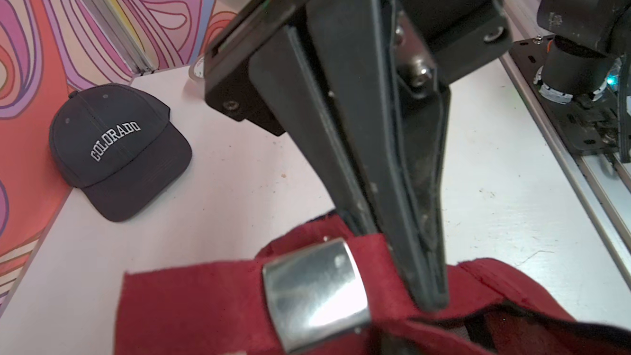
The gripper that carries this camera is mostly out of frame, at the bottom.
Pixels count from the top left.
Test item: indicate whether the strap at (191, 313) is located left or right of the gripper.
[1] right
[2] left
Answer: 2
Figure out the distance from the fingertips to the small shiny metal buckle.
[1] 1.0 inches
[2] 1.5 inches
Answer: 2
